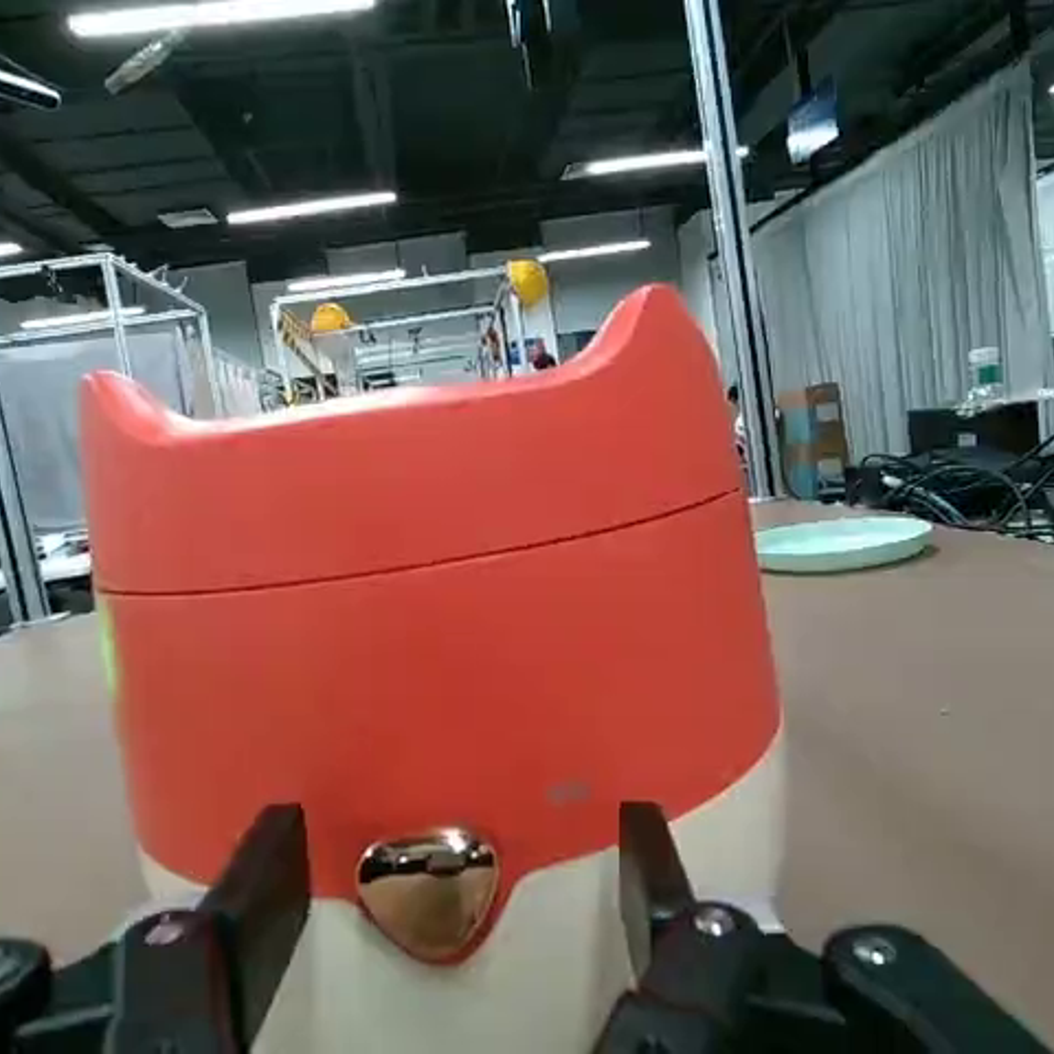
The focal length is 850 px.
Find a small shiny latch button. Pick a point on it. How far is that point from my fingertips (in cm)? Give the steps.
Where the fingertips would meet: at (467, 828), depth: about 15.6 cm
Small shiny latch button: at (429, 888), depth: about 15.5 cm
Forward = object depth - fingertip depth = 15.5 - 15.6 = -0.1 cm
Right of the fingertips: about -0.7 cm
Down from the fingertips: about 1.1 cm
Total distance = sqrt(forward^2 + right^2 + down^2) = sqrt((-0.1)^2 + (-0.7)^2 + 1.1^2) = 1.3 cm
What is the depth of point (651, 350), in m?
0.174
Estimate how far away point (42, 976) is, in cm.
10.1
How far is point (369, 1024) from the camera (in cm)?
17.0
